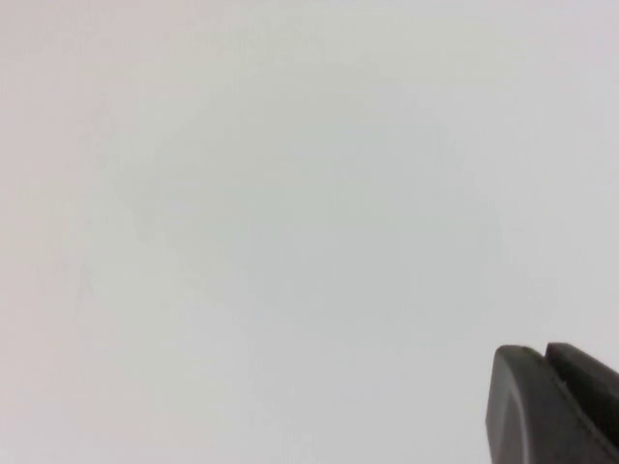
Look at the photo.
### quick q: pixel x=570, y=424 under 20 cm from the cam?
Yes.

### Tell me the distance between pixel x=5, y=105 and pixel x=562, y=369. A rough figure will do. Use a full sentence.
The distance separating pixel x=5, y=105 and pixel x=562, y=369 is roughly 0.59 m.

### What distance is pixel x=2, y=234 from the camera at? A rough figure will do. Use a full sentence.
Measured from the camera, pixel x=2, y=234 is 0.56 m away.

